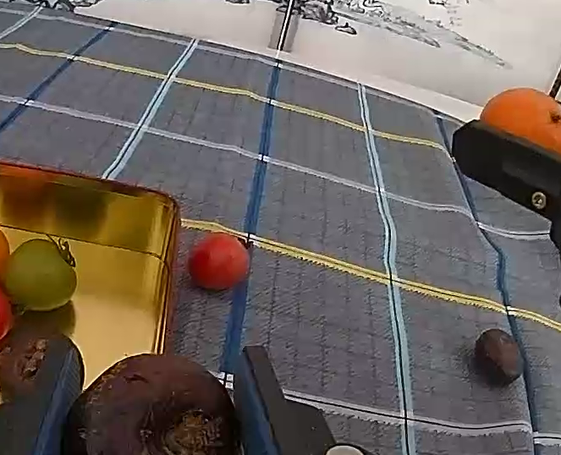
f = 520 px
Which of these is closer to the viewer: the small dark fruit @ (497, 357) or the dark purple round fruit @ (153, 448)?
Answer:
dark purple round fruit
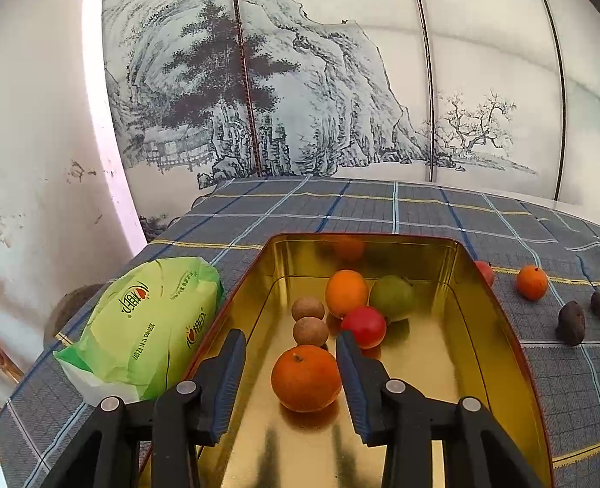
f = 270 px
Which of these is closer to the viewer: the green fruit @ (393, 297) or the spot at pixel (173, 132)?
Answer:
green fruit @ (393, 297)
